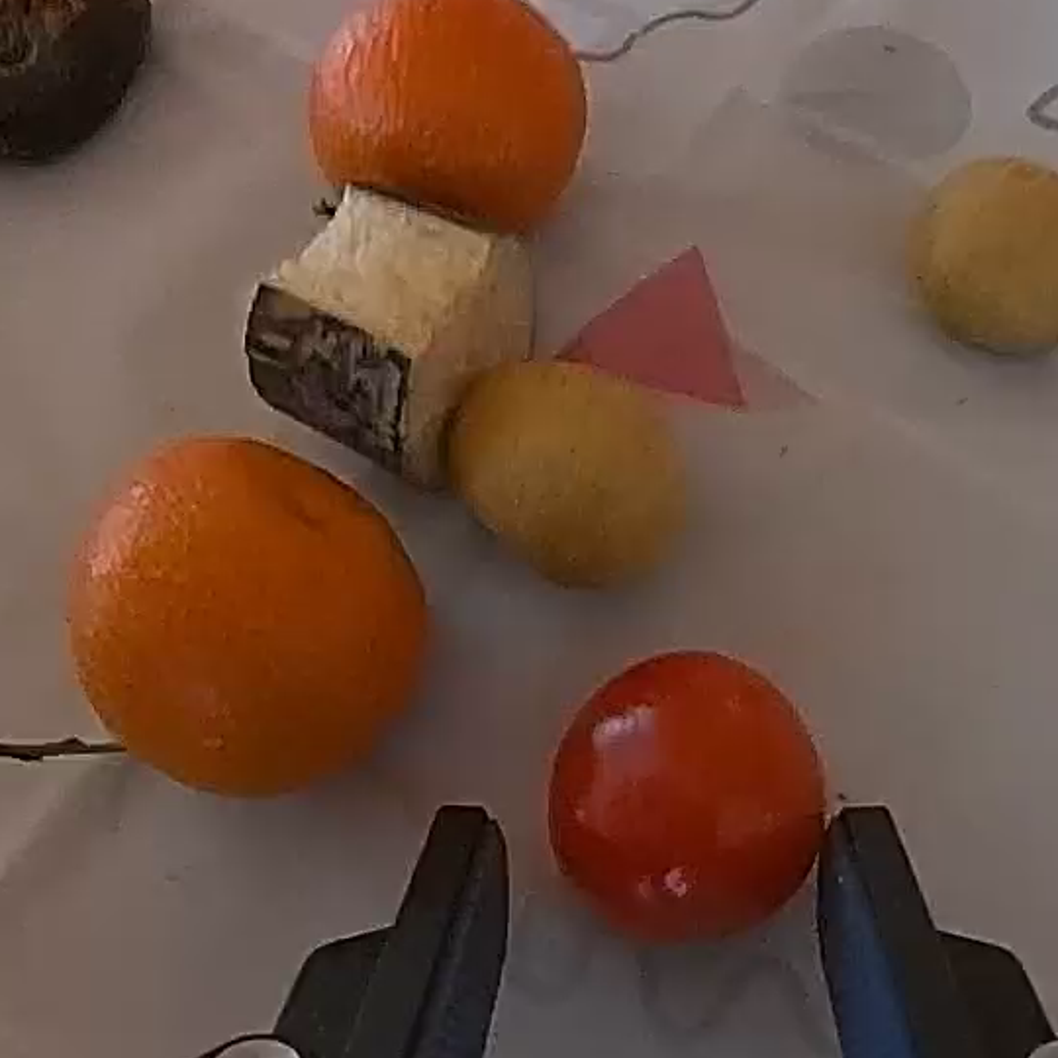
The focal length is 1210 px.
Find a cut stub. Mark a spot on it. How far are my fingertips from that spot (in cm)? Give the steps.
Where the fingertips would meet: pixel (668, 852), depth ≈ 12.9 cm
Cut stub: pixel (394, 334), depth ≈ 13.1 cm
Forward = object depth − fingertip depth = 13.1 − 12.9 = 0.2 cm
Right of the fingertips ≈ -3.1 cm
Down from the fingertips ≈ -5.7 cm
Total distance = √(forward² + right² + down²) = √(0.2² + (-3.1)² + (-5.7)²) = 6.5 cm
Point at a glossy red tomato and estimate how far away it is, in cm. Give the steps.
Position in the image: (682, 794)
Edge pixels: (569, 881), (805, 719)
Apparent size = √((805 − 569)² + (881 − 719)²) = 286 px
Real size ≈ 2.9 cm
Distance = focal length × real size ÷ apparent size = 1210 × 2.9 ÷ 286 = 12.3 cm
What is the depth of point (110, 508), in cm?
12.2
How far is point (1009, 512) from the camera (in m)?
0.147
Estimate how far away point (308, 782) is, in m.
0.125
